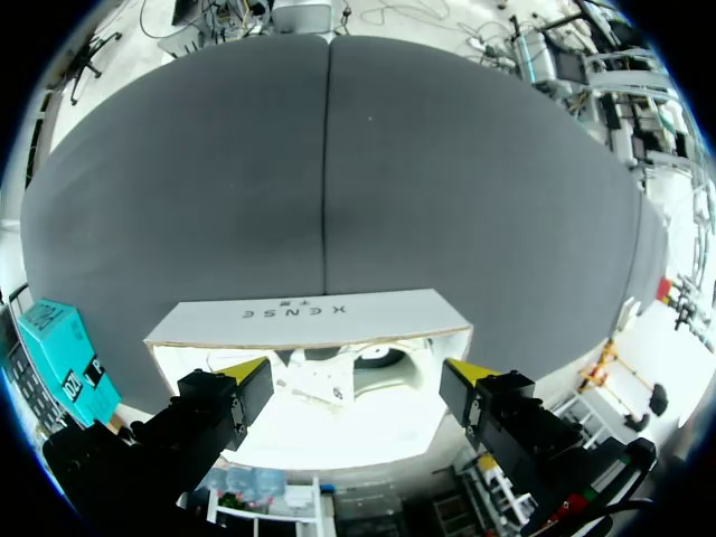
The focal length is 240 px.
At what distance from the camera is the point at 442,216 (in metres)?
0.289

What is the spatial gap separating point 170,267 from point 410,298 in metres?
0.335

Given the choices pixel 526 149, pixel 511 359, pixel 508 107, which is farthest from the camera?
pixel 511 359

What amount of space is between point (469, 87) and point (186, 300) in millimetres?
507

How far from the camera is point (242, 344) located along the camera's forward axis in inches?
8.07

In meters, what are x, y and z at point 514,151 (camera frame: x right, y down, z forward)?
(0.238, -0.189, 0.269)

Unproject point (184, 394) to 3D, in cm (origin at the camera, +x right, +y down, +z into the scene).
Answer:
(-6.1, 4.2, 5.8)

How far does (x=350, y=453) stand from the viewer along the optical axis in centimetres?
33.0

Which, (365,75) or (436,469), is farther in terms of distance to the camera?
(436,469)

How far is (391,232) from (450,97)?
0.209 m

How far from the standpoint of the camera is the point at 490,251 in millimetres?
317

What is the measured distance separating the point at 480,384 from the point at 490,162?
1.031ft

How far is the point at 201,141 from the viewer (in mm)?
210

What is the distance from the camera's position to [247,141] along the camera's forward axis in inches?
8.77

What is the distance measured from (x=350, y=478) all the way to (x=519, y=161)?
9.826 feet

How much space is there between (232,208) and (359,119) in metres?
0.185

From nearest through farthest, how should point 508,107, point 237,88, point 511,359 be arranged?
point 237,88
point 508,107
point 511,359

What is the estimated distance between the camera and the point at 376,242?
0.288m

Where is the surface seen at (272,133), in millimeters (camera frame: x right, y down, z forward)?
(-100, -163, 225)

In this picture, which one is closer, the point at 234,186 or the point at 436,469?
the point at 234,186

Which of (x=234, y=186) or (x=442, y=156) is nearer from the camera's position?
(x=234, y=186)

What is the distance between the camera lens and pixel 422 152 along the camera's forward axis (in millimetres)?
257

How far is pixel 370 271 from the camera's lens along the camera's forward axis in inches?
11.79
